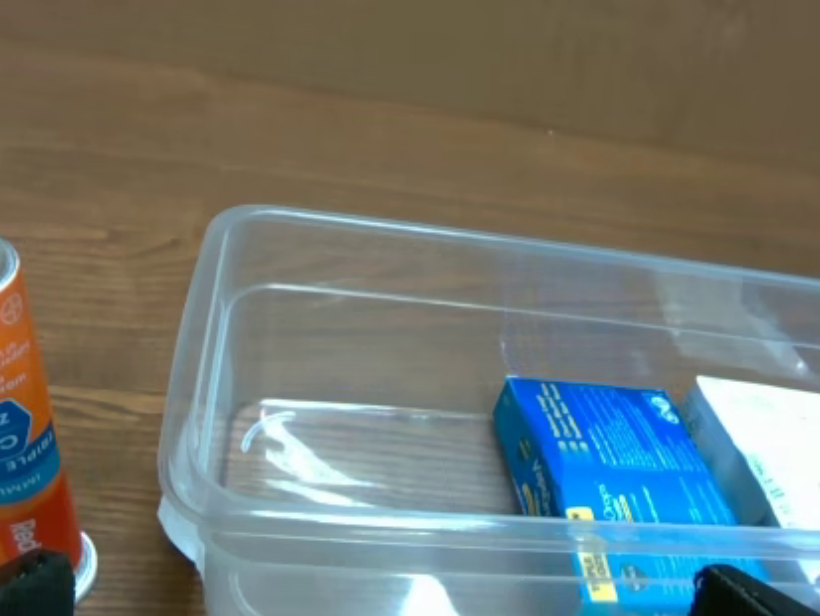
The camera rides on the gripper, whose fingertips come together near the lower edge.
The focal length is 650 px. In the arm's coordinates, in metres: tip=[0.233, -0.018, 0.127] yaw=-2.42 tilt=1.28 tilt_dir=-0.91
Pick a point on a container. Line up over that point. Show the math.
Container: pixel (362, 326)
Spot straight below the gripper: below the image
Error right in the image: about 0.010 m
Error up in the image: about 0.164 m
Image right, in the arm's axes = (cos(yaw), sin(yaw)) = (cos(-2.42), sin(-2.42)) = (-0.751, -0.661)
Image up, in the arm's axes = (-sin(yaw), cos(yaw)) = (0.661, -0.751)
Move = error right * image right + error up * image up = 0.010 * (-0.751, -0.661) + 0.164 * (0.661, -0.751) = (0.101, -0.130) m
Target = tip + move = (0.233, -0.018) + (0.101, -0.130) = (0.334, -0.148) m
Length of the move = sqrt(0.101^2 + (-0.130)^2) = 0.165 m
Lined up before moving (within 0.02 m)? 0.165 >= 0.02, so no
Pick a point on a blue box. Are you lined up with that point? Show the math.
Blue box: pixel (604, 460)
Spot straight below the gripper: below the image
Error right in the image: about 0.114 m
Error up in the image: about 0.117 m
Image right, in the arm's axes = (cos(yaw), sin(yaw)) = (cos(-2.42), sin(-2.42)) = (-0.751, -0.661)
Image up, in the arm's axes = (-sin(yaw), cos(yaw)) = (0.661, -0.751)
Move = error right * image right + error up * image up = 0.114 * (-0.751, -0.661) + 0.117 * (0.661, -0.751) = (-0.008, -0.163) m
Target = tip + move = (0.233, -0.018) + (-0.008, -0.163) = (0.225, -0.181) m
Length of the move = sqrt((-0.008)^2 + (-0.163)^2) = 0.163 m
Lined up (within 0.02 m)? 0.163 >= 0.02, so no
